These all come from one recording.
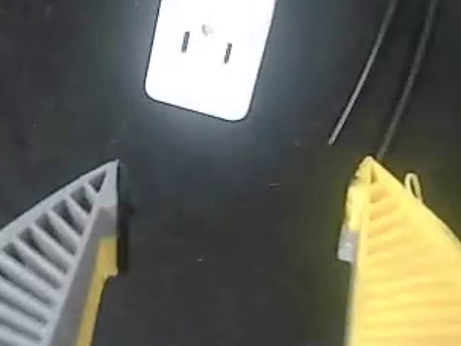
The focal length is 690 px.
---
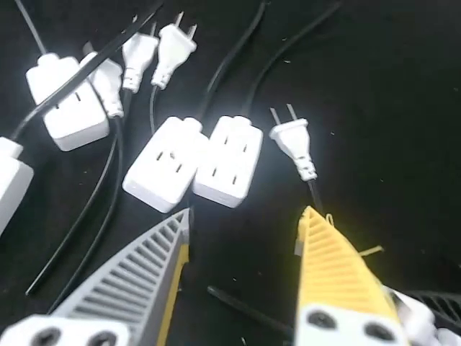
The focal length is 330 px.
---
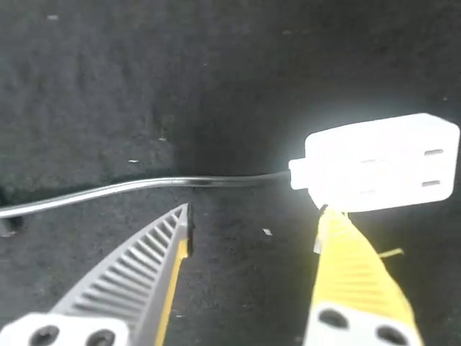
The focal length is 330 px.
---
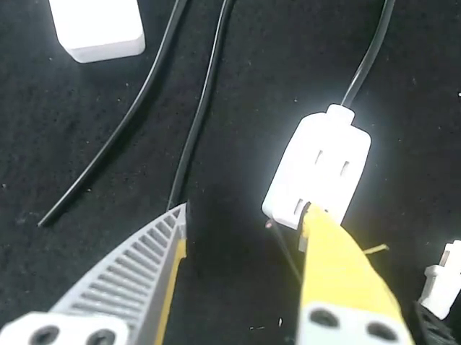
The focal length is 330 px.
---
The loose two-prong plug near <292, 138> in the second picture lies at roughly 8.3 in from the camera.
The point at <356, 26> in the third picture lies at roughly 4.9 in from the camera.
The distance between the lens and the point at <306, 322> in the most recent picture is 2.9 in.
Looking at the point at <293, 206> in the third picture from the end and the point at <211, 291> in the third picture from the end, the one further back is the point at <293, 206> in the third picture from the end.
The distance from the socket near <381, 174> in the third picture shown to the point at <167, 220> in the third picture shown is 3.1 in.
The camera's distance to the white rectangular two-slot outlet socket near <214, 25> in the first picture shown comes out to 7.3 in.
